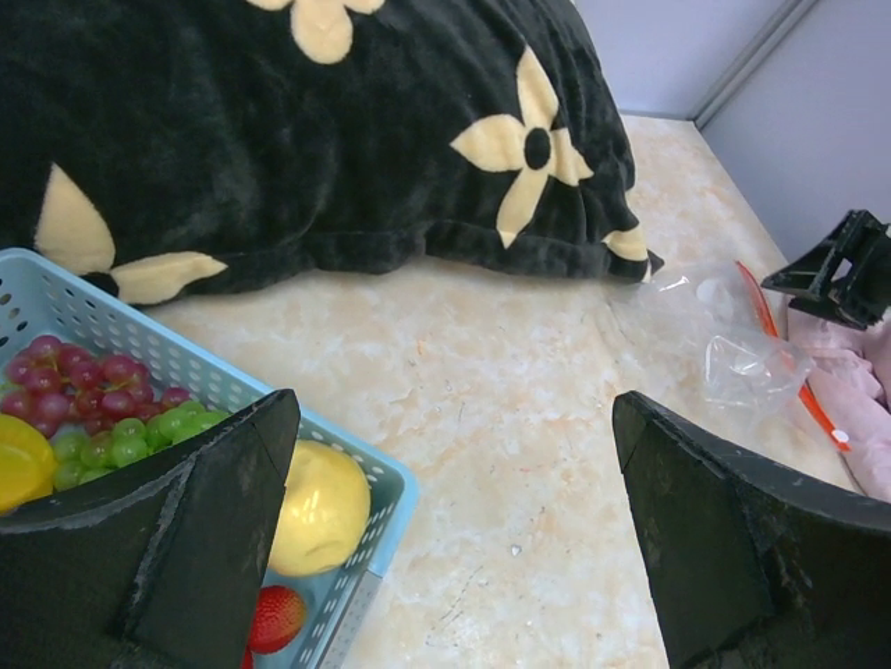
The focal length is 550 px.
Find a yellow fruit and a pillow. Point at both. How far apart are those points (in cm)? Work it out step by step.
Yellow fruit: at (323, 519), depth: about 29.4 cm
Pillow: at (196, 145), depth: about 34.3 cm
Offset in the image plane: about 23.9 cm
Depth offset = 34.3 - 29.4 = 4.9 cm
Straight-line distance = sqrt(offset in the image plane^2 + depth offset^2) = sqrt(23.9^2 + 4.9^2) = 24.4 cm
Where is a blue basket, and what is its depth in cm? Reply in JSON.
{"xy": [45, 300], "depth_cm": 35.1}
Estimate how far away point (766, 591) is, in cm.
7.6
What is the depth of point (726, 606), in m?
0.09
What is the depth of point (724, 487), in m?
0.09
